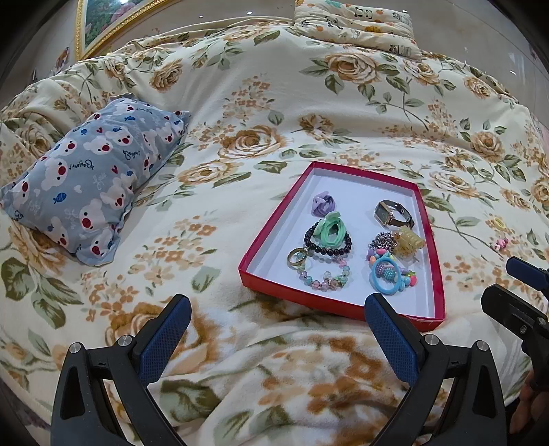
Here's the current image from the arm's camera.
### Find which of point [299, 397] and point [241, 376] lies farther from the camera.
Point [241, 376]

### Where along the depth axis is point [162, 395], counting from the camera?
147 millimeters

### How far away does point [210, 219] sit from the point where this was shot?
353 millimeters

### Calculate the distance from point [210, 219] to point [241, 376].
264 millimeters

### What's nearer the camera in this picture, point [283, 162] or point [319, 272]?
Point [319, 272]

